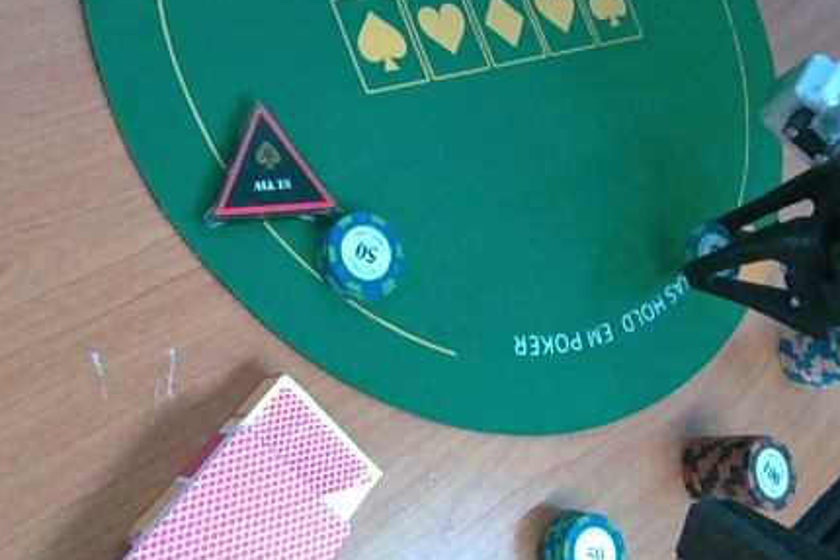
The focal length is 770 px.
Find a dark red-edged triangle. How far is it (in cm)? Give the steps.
Location: (272, 182)
Edges: (263, 103), (272, 218)
Span in pixels = sqrt((272 - 263)^2 + (218 - 103)^2) = 115 px
Real span: about 5.6 cm
Depth = focal length * real span / span in pixels = 770 * 5.6 / 115 = 37.5 cm
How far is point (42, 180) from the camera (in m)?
0.325
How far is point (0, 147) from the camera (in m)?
0.321
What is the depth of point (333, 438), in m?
0.334
